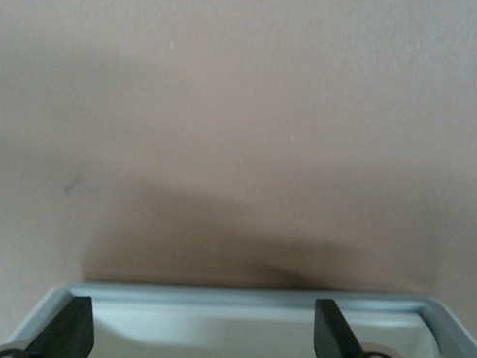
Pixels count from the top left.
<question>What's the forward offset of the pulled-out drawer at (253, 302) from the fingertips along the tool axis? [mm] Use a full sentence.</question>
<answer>To be level with the pulled-out drawer at (253, 302), the gripper must still advance 103 millimetres.</answer>
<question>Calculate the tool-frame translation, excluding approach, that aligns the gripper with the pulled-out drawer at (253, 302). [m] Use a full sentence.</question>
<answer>Aligning the claw with the pulled-out drawer at (253, 302) in the gripper's frame takes 0.028 metres to the right and 0.036 metres down.</answer>
